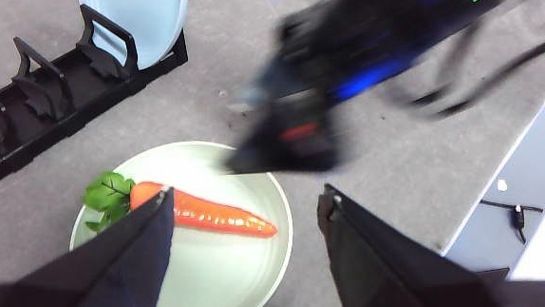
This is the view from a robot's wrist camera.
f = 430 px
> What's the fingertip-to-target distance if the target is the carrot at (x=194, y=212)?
0.290 m
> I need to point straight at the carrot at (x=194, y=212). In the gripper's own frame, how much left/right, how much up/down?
left by 0.051 m and down by 0.160 m
